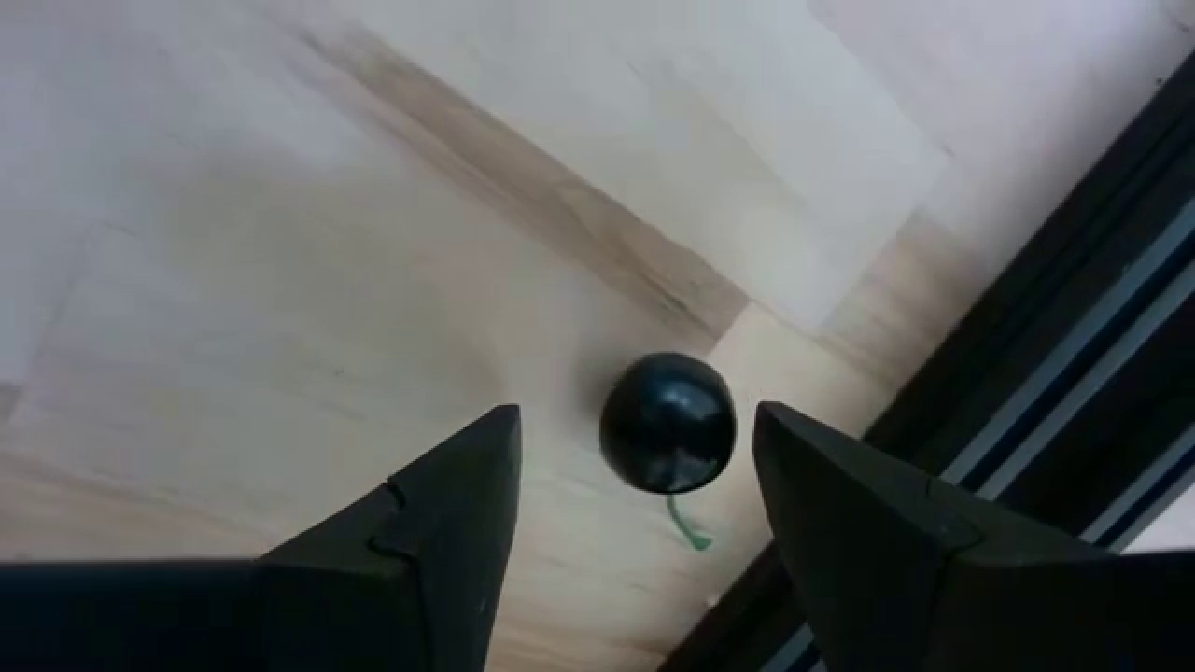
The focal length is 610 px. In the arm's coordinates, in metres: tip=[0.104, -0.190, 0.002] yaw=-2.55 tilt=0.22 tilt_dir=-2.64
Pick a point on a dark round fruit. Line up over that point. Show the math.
Dark round fruit: pixel (667, 424)
Where the gripper would land: (654, 438)
Gap right in the picture ≈ 0.001 m
Gap up in the picture ≈ 0.004 m
Picture right, in the arm's axes = (cos(yaw), sin(yaw)) = (cos(-2.55), sin(-2.55)) = (-0.830, -0.558)
Picture up, in the arm's axes = (-sin(yaw), cos(yaw)) = (0.558, -0.830)
Move = gap right * picture right + gap up * picture up = 0.001 * (-0.830, -0.558) + 0.004 * (0.558, -0.830) = (0.001, -0.004) m
New position = tip + move = (0.104, -0.190) + (0.001, -0.004) = (0.105, -0.194) m
Length of the move = sqrt(0.001^2 + (-0.004)^2) = 0.004 m
Lined up already (within 0.02 m)? 0.004 < 0.02, so yes
